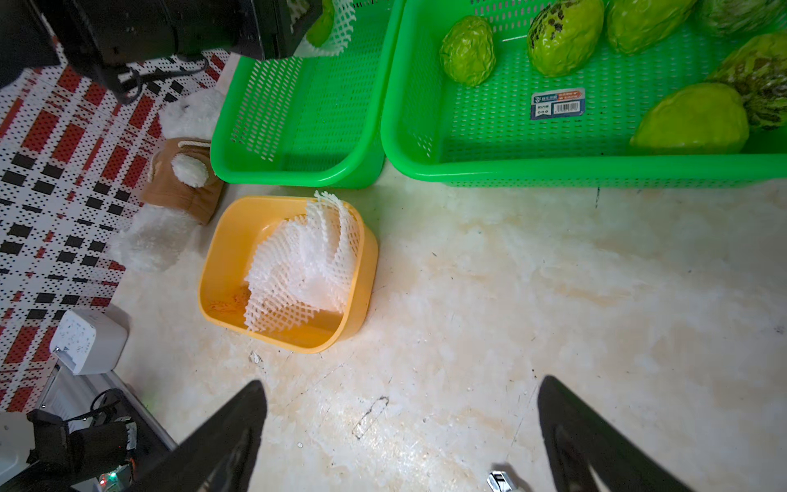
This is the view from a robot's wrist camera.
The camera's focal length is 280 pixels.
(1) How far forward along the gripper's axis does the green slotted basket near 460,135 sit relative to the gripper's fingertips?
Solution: approximately 31.5 cm
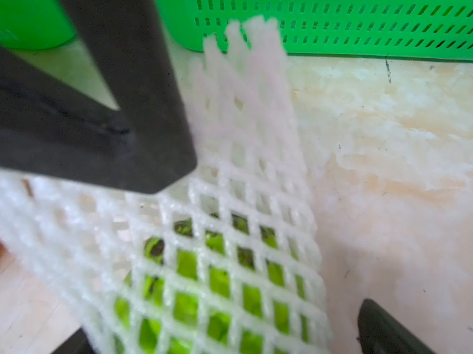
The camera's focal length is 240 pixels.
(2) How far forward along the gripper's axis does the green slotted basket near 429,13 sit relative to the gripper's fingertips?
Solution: approximately 12.0 cm
